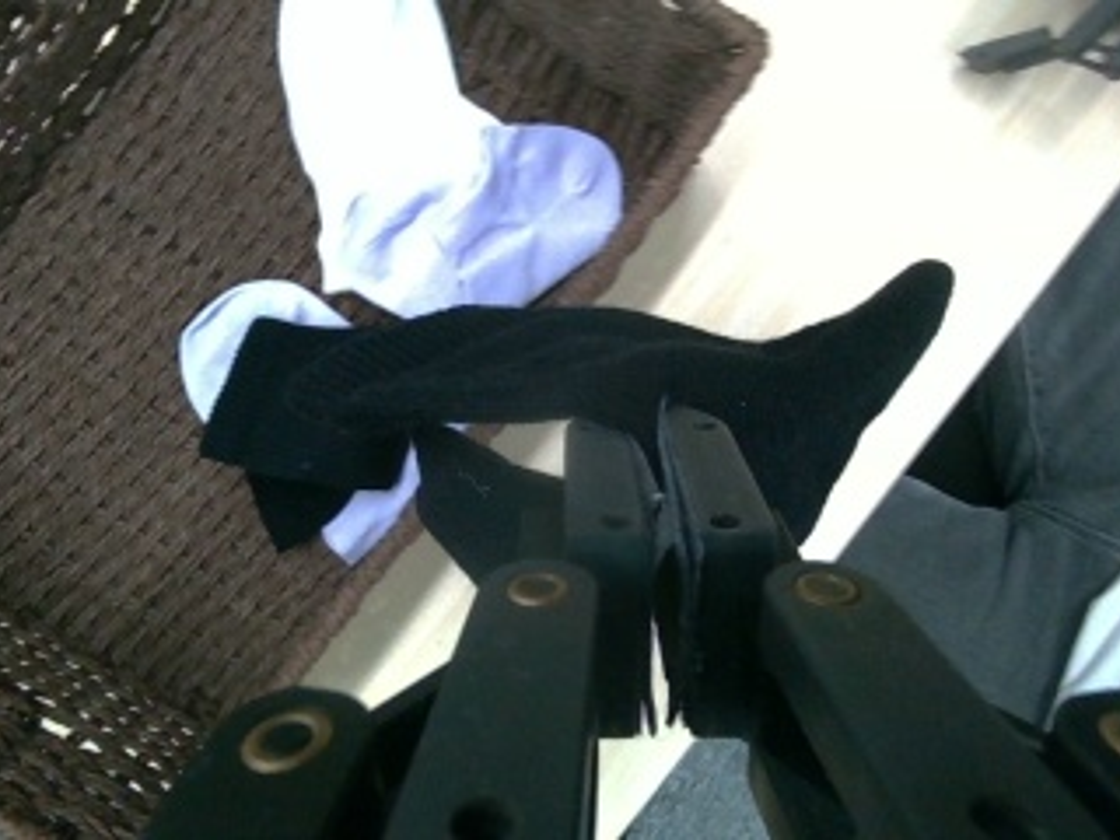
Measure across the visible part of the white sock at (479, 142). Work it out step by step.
Real span ≈ 13.1 cm
Edge pixels: (307, 164), (578, 131)
Span in the image = √((578 - 307)² + (164 - 131)²) = 273 px
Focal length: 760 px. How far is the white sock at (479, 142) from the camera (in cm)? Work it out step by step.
Depth = focal length × real span / span in the image = 760 × 13.1 / 273 = 36.5 cm
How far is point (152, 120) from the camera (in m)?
0.36
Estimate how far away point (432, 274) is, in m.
0.35
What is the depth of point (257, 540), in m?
0.38
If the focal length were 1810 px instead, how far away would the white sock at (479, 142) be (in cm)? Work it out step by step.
Depth = focal length × real span / span in the image = 1810 × 13.1 / 273 = 86.9 cm
